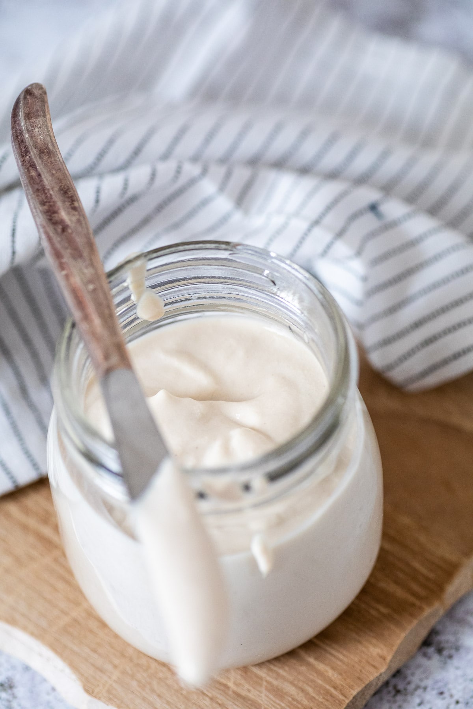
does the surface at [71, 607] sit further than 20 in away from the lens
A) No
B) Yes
A
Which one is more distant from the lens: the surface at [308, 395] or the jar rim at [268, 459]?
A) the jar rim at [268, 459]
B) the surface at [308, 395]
B
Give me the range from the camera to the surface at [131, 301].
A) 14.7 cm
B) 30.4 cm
B
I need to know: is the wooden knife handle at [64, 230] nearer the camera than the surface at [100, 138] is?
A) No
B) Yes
B
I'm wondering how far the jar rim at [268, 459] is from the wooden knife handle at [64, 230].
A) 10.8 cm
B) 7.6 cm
B
